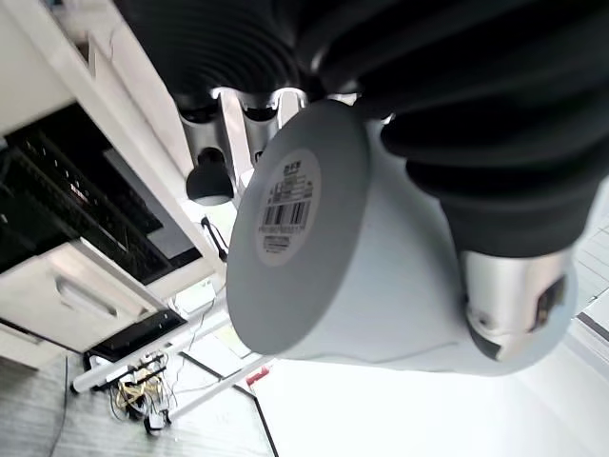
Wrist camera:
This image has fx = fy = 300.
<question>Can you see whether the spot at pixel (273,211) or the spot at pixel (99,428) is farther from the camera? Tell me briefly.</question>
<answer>The spot at pixel (99,428) lies farther out.</answer>
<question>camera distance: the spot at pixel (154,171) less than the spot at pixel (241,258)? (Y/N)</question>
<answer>N</answer>
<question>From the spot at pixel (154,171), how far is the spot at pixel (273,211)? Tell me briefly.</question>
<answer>Around 78.7cm, point to point.</answer>
